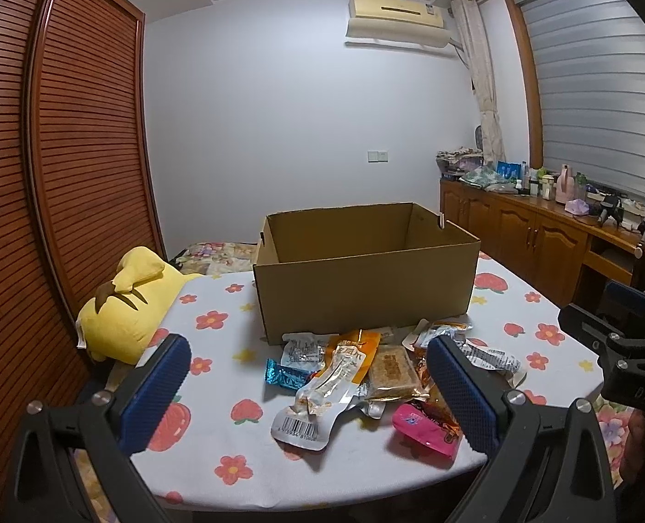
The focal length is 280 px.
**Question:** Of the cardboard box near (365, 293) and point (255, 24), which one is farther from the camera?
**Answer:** Point (255, 24)

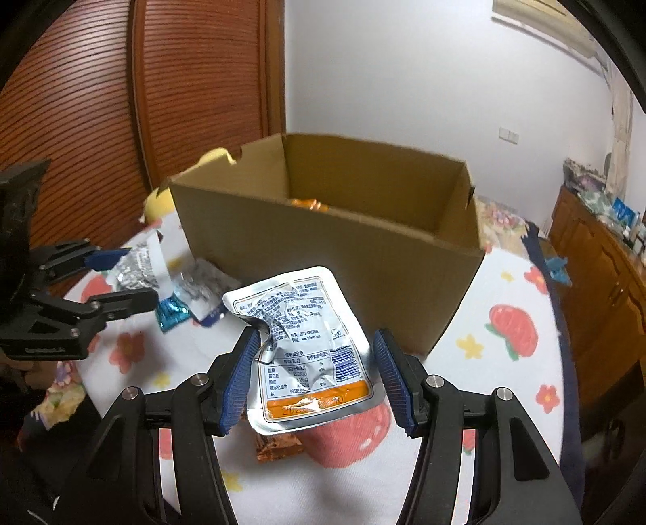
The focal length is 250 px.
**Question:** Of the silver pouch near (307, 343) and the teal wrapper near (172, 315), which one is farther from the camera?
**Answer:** The teal wrapper

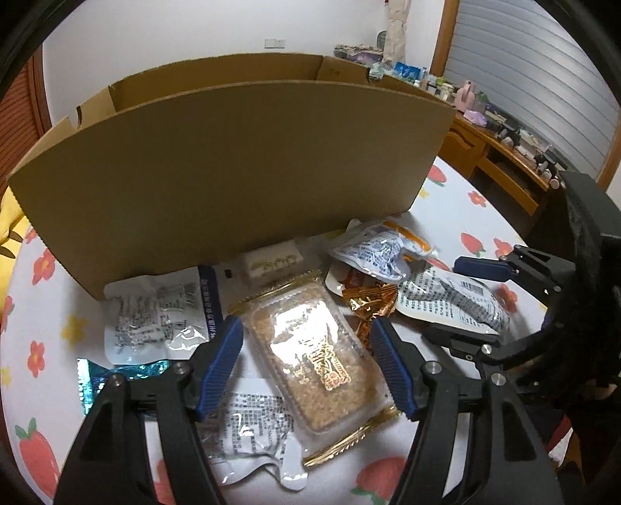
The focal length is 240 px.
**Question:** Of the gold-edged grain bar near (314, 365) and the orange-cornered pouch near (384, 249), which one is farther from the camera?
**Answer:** The orange-cornered pouch

